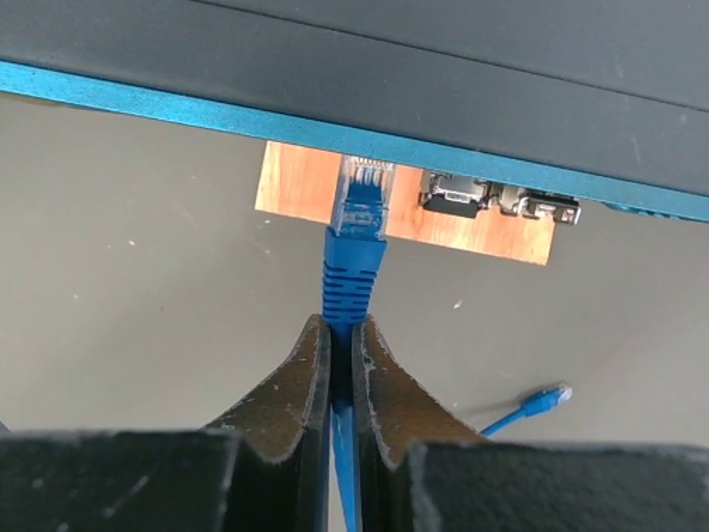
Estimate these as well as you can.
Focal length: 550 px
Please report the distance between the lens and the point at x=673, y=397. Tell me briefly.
Maybe 46.3 cm.

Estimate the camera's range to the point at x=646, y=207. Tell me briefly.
About 10.6 cm.

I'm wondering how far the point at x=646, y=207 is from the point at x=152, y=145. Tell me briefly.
Roughly 33.4 cm in a straight line.

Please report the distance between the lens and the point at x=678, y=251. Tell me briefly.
It's roughly 44.4 cm from the lens.

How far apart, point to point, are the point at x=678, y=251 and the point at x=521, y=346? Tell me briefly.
Straight line: 15.4 cm.

